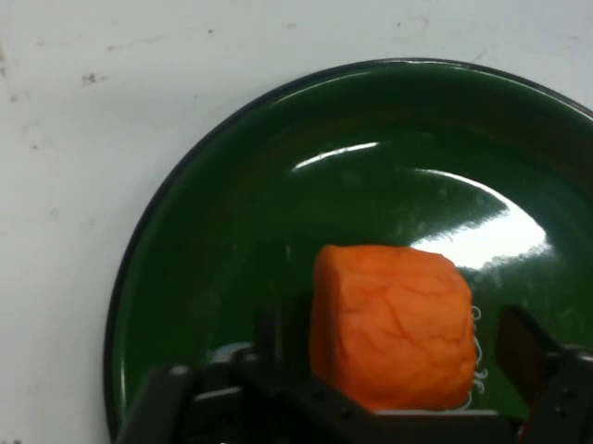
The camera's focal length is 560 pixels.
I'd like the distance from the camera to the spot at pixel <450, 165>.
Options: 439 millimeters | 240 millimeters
240 millimeters
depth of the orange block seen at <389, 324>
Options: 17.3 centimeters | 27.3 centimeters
17.3 centimeters
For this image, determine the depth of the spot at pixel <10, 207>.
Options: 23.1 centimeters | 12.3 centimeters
23.1 centimeters
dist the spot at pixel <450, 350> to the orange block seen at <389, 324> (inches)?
0.8 inches
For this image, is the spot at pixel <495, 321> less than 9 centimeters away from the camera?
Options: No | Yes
No
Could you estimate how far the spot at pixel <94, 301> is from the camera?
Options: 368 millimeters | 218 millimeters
218 millimeters
